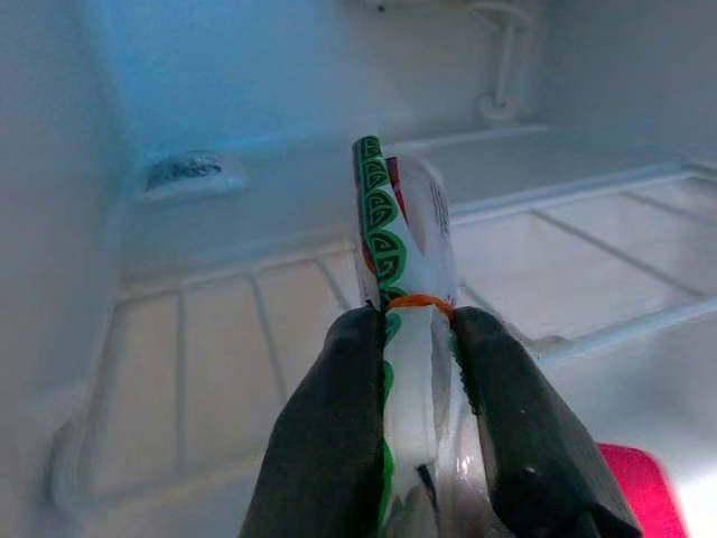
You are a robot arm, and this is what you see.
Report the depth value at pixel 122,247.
22.3 cm
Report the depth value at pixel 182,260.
21.8 cm
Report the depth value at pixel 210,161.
29.0 cm
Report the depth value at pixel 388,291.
8.8 cm
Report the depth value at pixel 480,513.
6.0 cm
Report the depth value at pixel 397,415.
6.4 cm
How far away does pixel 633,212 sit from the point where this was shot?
24.6 cm
